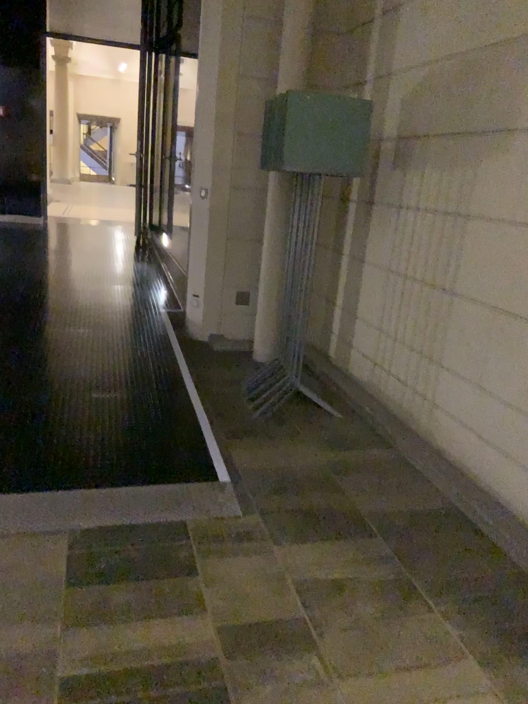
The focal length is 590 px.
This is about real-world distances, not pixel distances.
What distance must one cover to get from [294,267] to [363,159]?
0.87m

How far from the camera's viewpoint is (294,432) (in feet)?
10.9

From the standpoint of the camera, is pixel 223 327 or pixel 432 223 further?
pixel 223 327

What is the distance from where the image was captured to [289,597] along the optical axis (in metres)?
1.99

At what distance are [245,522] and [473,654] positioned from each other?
3.14ft

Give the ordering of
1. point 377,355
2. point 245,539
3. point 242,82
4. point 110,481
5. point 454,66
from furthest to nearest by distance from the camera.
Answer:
point 242,82 → point 377,355 → point 454,66 → point 110,481 → point 245,539

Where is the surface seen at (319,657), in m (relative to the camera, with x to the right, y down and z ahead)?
(0.17, 0.94, 1.75)

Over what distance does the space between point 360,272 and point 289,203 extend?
0.70 meters

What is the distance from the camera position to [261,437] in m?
3.21

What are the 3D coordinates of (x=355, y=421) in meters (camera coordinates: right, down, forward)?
(0.56, 0.47, 3.56)

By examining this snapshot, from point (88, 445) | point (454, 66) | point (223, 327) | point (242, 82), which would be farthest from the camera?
point (223, 327)

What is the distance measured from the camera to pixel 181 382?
12.2 feet

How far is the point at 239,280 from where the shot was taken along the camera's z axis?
194 inches

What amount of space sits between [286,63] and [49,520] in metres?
3.71

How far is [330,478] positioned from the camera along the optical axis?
2.82 m

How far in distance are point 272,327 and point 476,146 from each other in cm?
198

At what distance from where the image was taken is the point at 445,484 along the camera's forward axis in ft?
9.05

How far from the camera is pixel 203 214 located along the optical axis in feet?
15.5

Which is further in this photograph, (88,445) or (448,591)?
(88,445)

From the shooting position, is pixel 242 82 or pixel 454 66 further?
pixel 242 82

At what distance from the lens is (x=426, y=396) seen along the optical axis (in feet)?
11.0

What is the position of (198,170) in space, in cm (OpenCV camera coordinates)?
(-52, -139, 470)

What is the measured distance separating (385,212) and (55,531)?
2755mm
